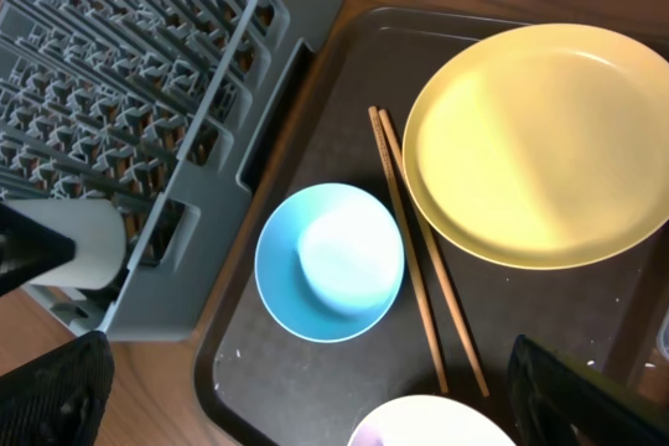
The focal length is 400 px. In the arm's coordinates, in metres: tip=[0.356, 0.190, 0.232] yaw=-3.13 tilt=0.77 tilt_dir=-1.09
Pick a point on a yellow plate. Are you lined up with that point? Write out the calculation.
Yellow plate: pixel (554, 129)
Going straight down, the gripper lands at: (431, 337)
Gap right in the picture ≈ 0.100 m
Gap up in the picture ≈ 0.151 m
Picture right, in the arm's axes = (cos(yaw), sin(yaw)) = (cos(-3.13), sin(-3.13)) = (-1.000, -0.012)
Picture up, in the arm's axes = (-sin(yaw), cos(yaw)) = (0.012, -1.000)
Move = gap right · picture right + gap up · picture up = 0.100 · (-1.000, -0.012) + 0.151 · (0.012, -1.000) = (-0.098, -0.152) m
Goal = tip + move = (0.356, 0.190) + (-0.098, -0.152) = (0.258, 0.038) m
Distance to move = √((-0.098)² + (-0.152)²) = 0.181 m
Lined up (within 0.02 m)? 0.181 ≥ 0.02, so no
